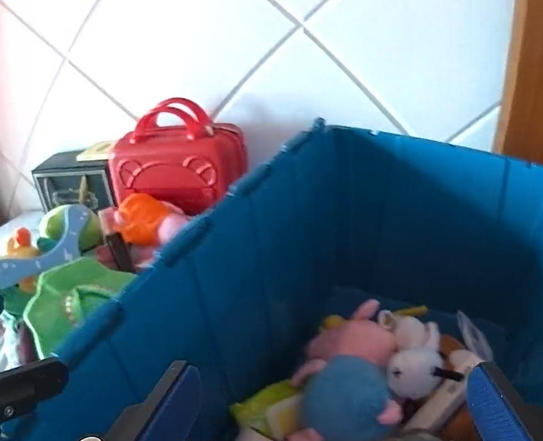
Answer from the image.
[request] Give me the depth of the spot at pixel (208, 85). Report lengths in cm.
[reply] approximately 79.9 cm
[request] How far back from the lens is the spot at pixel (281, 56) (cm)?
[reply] approximately 78.0 cm
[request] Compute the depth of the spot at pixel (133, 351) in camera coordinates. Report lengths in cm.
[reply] approximately 25.7 cm
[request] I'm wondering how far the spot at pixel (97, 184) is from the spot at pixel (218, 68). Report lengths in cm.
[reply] approximately 37.3 cm
